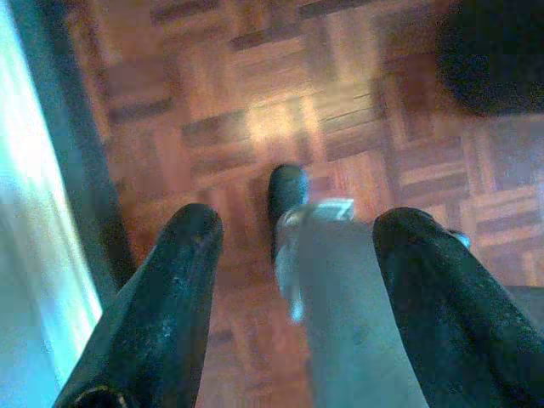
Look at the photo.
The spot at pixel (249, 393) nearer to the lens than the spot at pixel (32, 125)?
no
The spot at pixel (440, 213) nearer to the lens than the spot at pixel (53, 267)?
no
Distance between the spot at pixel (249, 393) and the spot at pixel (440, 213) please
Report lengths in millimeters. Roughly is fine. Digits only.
509
